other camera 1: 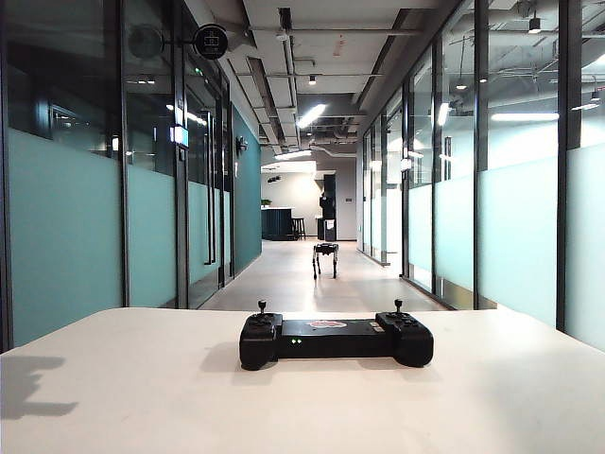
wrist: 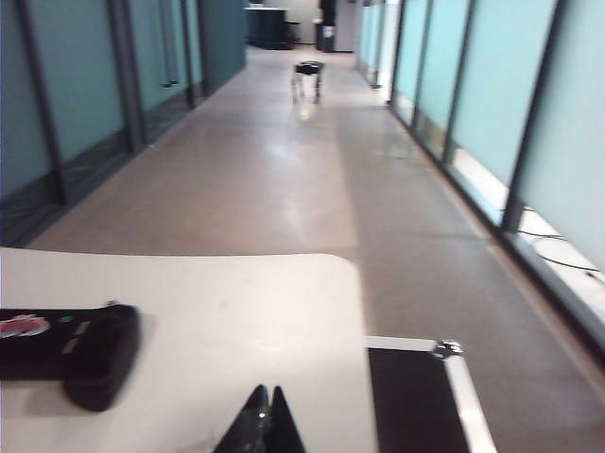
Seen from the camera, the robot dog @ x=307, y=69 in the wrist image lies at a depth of 6.38 metres.
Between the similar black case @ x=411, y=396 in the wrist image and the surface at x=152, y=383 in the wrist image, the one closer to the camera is the surface at x=152, y=383 in the wrist image.
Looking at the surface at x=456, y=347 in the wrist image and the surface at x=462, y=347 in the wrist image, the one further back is the surface at x=462, y=347 in the wrist image.
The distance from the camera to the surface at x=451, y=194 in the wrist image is 2.96 metres.
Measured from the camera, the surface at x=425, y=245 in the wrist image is 2.26 metres away.
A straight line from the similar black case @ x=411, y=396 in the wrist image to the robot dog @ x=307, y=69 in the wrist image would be 6.33 metres long.
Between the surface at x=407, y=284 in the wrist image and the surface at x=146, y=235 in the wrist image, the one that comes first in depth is the surface at x=407, y=284 in the wrist image.
